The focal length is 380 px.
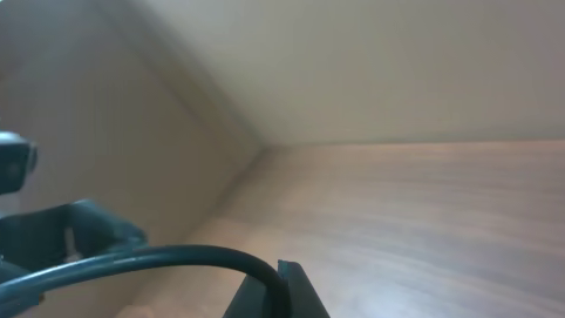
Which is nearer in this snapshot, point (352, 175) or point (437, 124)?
point (437, 124)

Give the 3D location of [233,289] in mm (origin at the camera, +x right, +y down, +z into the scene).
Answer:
(-94, 252, 748)

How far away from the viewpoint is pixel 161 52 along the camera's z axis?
1.04 m

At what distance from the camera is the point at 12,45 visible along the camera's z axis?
87.6 centimetres

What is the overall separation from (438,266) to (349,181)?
29.4cm

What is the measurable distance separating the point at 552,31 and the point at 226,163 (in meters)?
0.87

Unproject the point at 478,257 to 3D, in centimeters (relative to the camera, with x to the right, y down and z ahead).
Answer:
(23.8, 11.9, 46.6)

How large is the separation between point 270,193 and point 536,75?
0.62 meters

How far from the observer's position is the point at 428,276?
49.3 cm

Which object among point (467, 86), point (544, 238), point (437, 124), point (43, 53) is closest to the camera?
point (544, 238)

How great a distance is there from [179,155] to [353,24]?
646 millimetres

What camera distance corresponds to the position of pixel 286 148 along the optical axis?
42.95 inches

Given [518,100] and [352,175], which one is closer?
[518,100]

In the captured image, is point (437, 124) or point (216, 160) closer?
point (437, 124)

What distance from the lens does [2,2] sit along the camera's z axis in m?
0.86

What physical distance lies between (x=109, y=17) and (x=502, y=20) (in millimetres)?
915

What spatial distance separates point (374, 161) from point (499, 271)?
0.35m

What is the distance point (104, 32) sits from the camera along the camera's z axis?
97.0 centimetres

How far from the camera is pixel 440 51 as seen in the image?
54.4cm

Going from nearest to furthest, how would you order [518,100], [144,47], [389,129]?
[518,100], [389,129], [144,47]

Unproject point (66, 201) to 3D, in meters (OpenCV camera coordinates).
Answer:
(-0.535, 0.104, 0.935)

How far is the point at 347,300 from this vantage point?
1.798ft

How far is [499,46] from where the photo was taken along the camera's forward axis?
0.48 m
